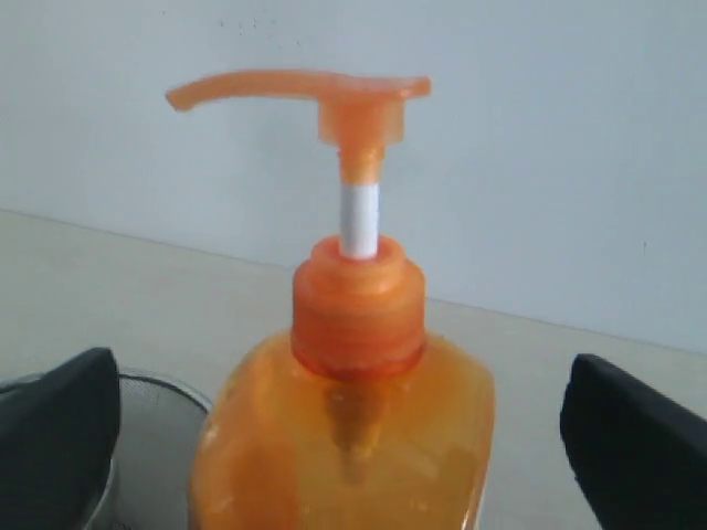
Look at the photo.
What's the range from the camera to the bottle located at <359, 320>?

around 5.1 inches

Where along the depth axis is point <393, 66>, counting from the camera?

around 20.1 inches

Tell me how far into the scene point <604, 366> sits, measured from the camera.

around 4.4 inches

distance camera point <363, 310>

around 5.1 inches

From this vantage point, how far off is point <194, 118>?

around 24.9 inches

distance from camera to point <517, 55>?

around 18.1 inches

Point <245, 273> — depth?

around 26.4 inches

